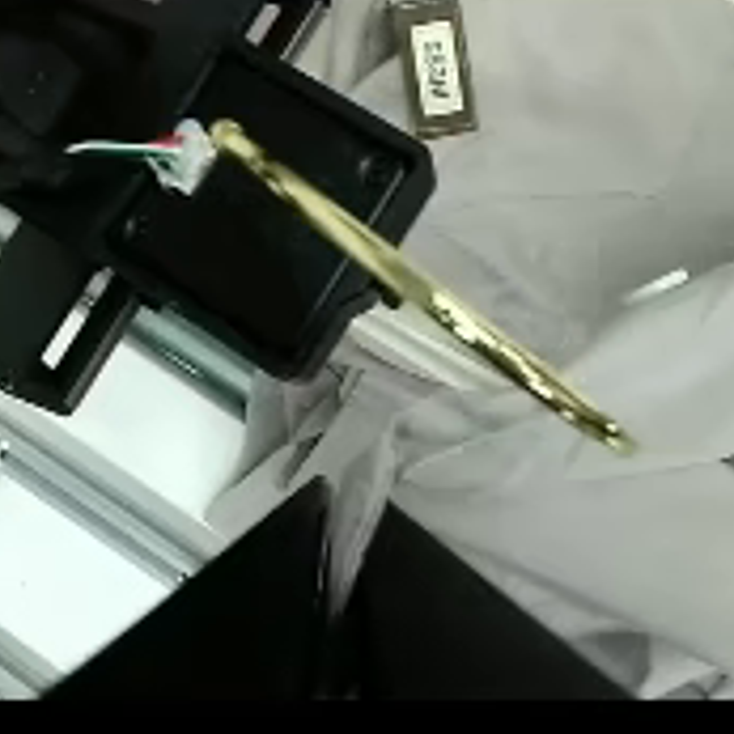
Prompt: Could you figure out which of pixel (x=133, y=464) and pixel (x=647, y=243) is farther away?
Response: Probably pixel (x=133, y=464).

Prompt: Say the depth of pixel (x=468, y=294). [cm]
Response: Roughly 42.6 centimeters from the viewpoint.

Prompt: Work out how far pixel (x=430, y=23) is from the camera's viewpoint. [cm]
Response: It's about 39.4 centimeters away.

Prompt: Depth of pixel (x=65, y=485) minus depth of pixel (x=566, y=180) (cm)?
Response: 12.0 centimeters behind.

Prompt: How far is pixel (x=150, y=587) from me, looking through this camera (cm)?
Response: 53.1 centimeters.

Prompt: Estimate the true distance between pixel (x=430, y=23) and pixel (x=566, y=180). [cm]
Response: Roughly 8.5 centimeters in a straight line.

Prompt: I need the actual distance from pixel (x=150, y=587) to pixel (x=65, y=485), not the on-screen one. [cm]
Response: Close to 7.4 centimeters.

